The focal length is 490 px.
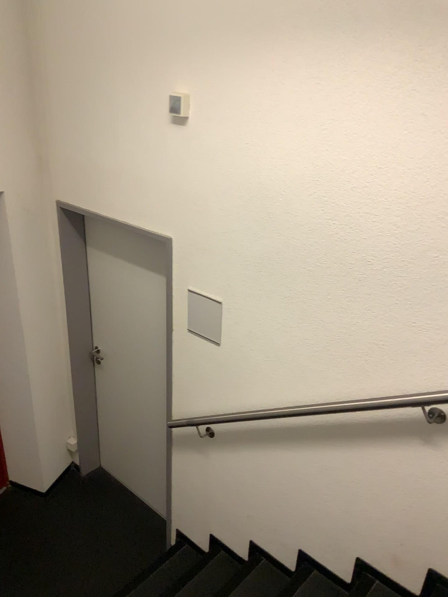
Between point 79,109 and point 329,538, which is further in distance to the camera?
point 79,109

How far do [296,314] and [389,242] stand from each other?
0.49m

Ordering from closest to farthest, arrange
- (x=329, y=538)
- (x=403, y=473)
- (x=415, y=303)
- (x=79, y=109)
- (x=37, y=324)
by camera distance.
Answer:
(x=415, y=303), (x=403, y=473), (x=329, y=538), (x=79, y=109), (x=37, y=324)

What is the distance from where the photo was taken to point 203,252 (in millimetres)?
2189

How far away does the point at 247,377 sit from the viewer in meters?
2.22

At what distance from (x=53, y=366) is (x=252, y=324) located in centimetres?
174

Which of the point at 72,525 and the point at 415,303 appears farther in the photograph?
the point at 72,525

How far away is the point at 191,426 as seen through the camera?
2.56 m

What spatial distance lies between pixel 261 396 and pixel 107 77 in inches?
64.2

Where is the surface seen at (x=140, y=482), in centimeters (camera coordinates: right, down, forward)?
(-57, 130, 338)

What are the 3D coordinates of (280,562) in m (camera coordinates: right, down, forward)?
(0.27, 1.30, 2.38)

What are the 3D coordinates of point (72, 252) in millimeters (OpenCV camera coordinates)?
(-940, -250, 3084)

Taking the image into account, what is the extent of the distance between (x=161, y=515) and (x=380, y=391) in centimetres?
207

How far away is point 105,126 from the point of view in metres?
2.41

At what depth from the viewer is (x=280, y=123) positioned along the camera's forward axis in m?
1.76

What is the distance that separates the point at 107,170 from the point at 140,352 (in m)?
1.09

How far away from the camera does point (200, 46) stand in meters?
1.89

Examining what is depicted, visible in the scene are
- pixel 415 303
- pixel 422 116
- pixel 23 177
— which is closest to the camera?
pixel 422 116

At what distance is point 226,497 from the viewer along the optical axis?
8.40ft

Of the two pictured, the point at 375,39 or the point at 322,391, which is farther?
the point at 322,391

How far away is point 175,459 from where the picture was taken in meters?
2.79

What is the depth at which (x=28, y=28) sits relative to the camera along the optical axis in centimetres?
261

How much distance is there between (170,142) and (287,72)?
0.65m
